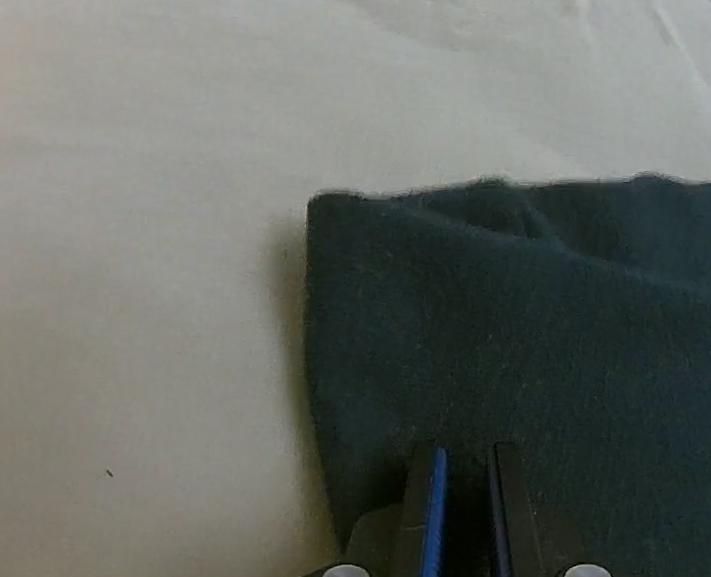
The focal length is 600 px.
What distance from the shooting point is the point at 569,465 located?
13.2 cm

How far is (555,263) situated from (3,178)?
21.5 cm

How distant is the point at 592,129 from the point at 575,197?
7.8 cm

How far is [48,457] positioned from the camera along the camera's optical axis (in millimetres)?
151

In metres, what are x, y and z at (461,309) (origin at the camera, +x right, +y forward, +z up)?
(0.027, 0.154, -0.005)

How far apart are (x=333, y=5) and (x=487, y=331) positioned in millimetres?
228

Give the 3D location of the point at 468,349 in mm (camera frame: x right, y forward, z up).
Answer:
(28, 148, -15)

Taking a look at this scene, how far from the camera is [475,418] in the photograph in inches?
5.43

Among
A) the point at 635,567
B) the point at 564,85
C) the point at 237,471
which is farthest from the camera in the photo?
the point at 564,85

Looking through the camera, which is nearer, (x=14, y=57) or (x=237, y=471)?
(x=237, y=471)

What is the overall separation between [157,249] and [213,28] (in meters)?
0.15

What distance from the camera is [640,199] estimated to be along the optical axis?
0.19 metres

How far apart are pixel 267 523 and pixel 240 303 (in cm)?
6.9

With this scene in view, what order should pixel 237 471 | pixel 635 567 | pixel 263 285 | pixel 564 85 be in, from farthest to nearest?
1. pixel 564 85
2. pixel 263 285
3. pixel 237 471
4. pixel 635 567

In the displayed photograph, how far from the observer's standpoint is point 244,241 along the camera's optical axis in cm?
19.9

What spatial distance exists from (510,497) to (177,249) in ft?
0.46

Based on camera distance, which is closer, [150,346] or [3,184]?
[150,346]

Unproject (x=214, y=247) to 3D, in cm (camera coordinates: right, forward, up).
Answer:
(-4.7, 19.7, 1.3)

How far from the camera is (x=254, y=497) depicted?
14.6 centimetres

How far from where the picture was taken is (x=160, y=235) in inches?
7.87

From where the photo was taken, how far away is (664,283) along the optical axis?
0.16 meters

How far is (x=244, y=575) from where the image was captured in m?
0.13
